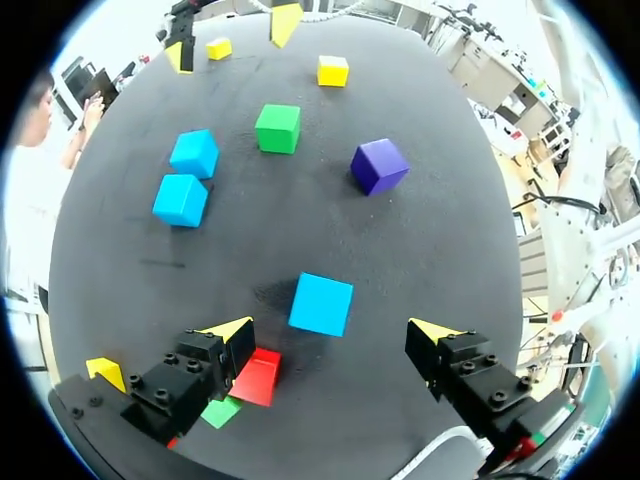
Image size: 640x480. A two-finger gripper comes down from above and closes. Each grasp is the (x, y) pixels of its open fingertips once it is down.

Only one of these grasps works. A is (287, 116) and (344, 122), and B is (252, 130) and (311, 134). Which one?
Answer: B

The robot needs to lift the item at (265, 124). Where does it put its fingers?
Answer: [[250, 134], [310, 138]]

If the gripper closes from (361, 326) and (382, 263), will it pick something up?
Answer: No

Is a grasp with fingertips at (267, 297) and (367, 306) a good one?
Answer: Yes

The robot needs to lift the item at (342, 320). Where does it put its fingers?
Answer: [[279, 293], [357, 312]]

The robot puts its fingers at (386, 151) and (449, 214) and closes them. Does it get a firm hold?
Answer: No

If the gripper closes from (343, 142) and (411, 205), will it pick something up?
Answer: Yes

